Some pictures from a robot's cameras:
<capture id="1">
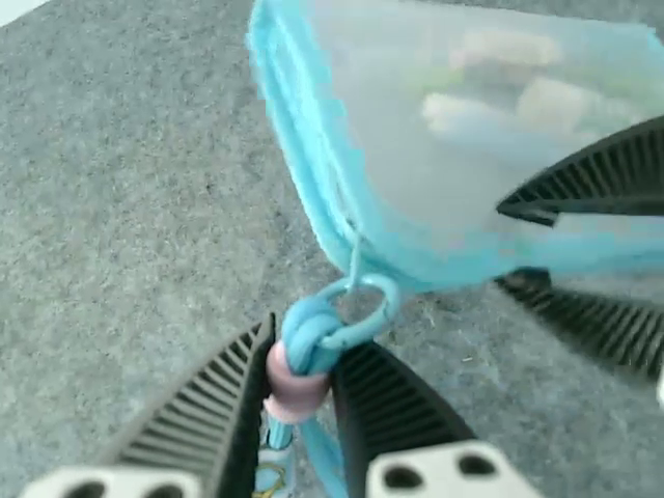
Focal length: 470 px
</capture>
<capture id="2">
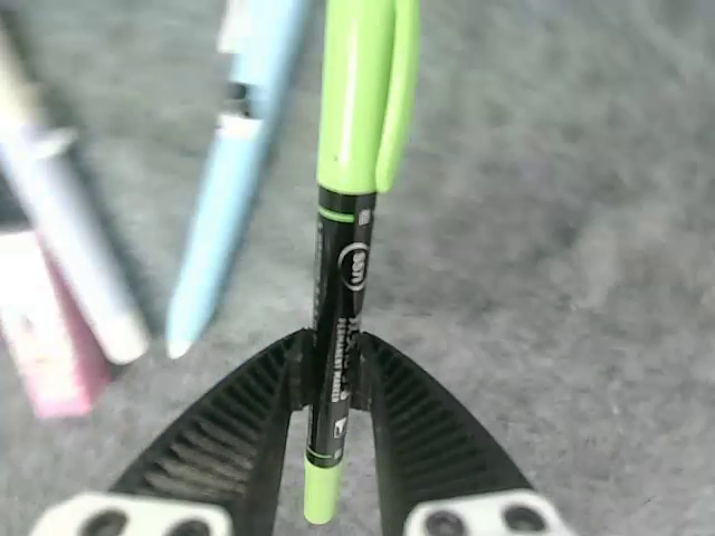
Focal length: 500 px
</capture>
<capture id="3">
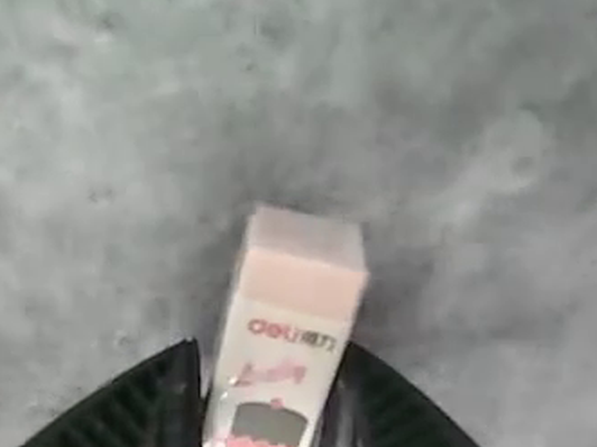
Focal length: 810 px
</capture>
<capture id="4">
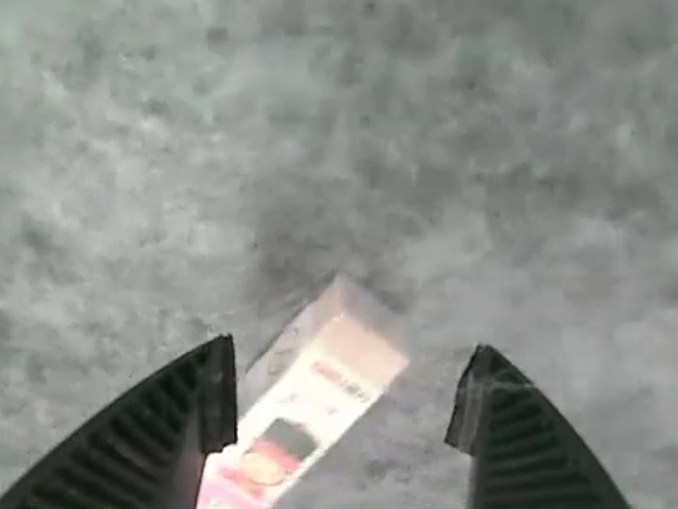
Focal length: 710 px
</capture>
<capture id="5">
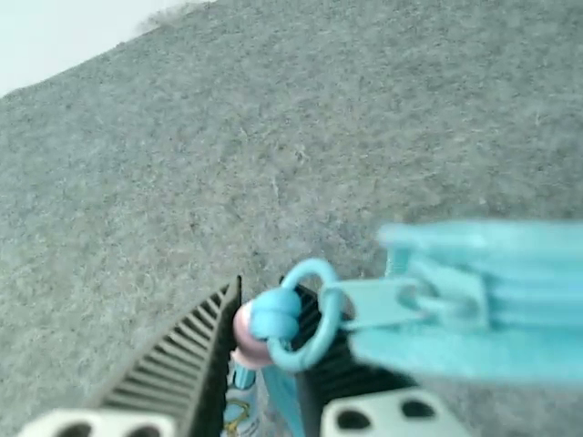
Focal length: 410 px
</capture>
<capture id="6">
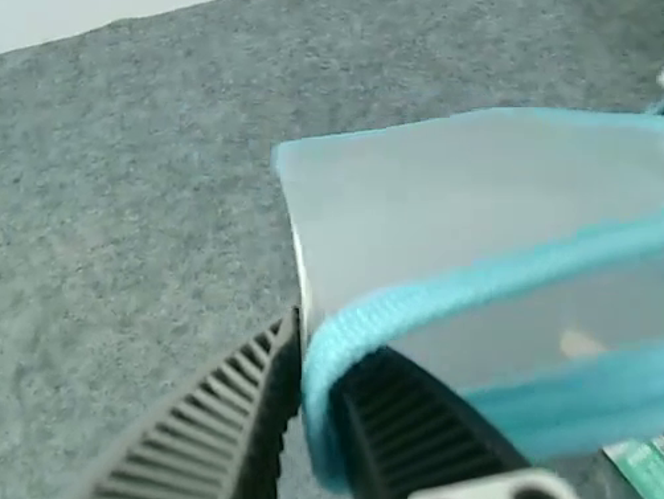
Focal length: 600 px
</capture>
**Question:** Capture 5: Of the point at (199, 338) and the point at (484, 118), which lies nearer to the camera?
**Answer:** point at (199, 338)

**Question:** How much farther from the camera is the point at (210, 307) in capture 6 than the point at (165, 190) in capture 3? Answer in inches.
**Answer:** 6.0

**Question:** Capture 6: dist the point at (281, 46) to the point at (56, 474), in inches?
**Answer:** 9.4

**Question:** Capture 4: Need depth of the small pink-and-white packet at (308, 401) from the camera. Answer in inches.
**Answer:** 4.9

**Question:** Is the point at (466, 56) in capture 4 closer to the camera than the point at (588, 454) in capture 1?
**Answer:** Yep

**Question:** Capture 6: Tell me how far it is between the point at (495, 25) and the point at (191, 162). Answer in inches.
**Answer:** 7.0

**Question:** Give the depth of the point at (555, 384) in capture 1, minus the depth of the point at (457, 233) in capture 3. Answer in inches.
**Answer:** 3.5

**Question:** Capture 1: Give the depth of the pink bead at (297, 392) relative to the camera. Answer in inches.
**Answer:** 4.3

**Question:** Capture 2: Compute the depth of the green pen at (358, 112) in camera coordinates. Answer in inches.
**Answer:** 3.7

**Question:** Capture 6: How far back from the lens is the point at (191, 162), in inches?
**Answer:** 12.2

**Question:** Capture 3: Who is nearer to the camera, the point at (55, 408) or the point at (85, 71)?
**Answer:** point at (85, 71)

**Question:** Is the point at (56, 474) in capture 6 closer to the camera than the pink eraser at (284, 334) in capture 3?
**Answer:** Nope

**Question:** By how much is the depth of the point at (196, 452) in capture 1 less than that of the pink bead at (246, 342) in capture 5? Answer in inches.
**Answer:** 1.0

